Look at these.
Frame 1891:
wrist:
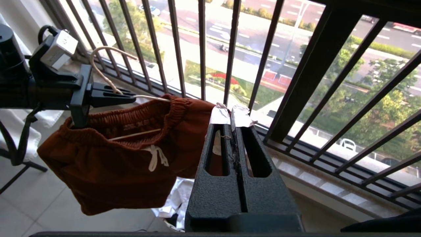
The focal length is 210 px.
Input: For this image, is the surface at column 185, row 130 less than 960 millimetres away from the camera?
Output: Yes.
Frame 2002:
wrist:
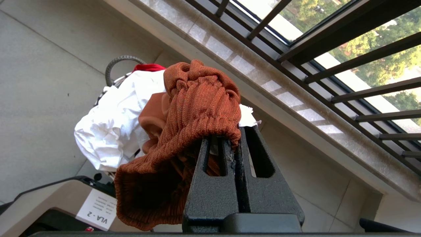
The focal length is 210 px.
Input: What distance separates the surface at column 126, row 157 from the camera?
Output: Approx. 570 millimetres.
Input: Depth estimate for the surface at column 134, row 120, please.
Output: Approx. 528 millimetres.
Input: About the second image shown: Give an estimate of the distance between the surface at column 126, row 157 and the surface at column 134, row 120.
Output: Approx. 114 millimetres.
